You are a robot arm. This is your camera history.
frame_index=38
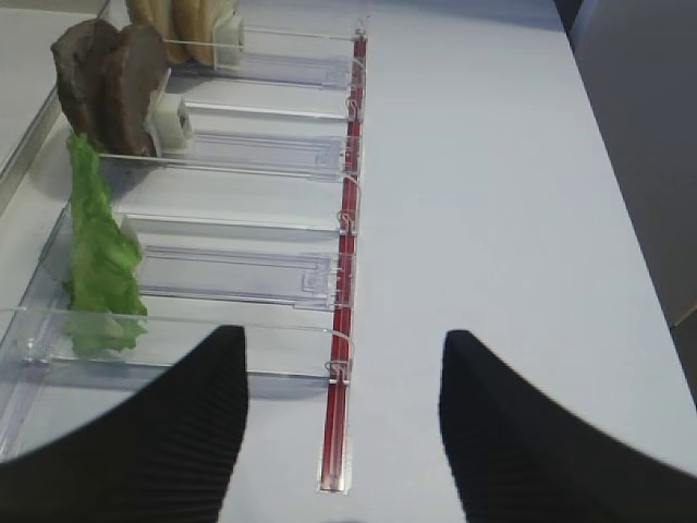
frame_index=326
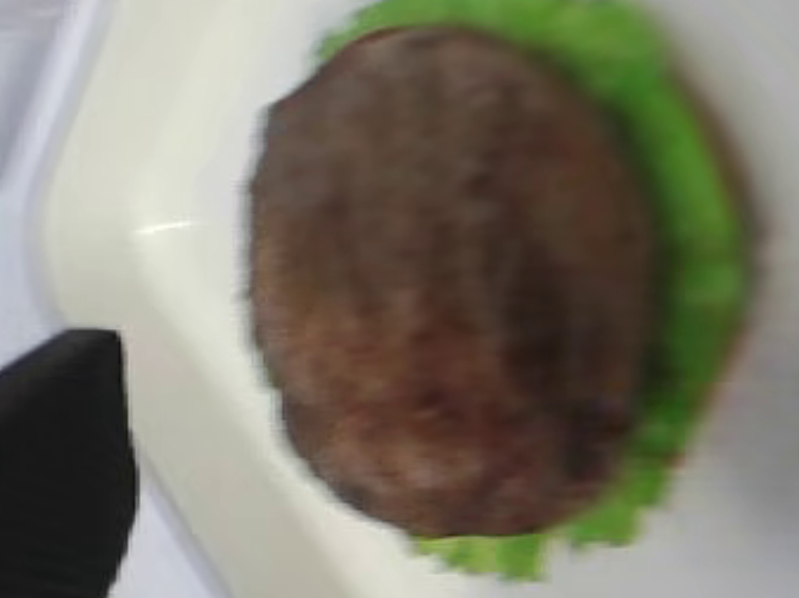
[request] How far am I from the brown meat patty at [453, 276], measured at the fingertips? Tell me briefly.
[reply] Close to 59 mm.
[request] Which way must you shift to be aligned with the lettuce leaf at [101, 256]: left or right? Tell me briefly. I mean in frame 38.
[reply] I'd say left.
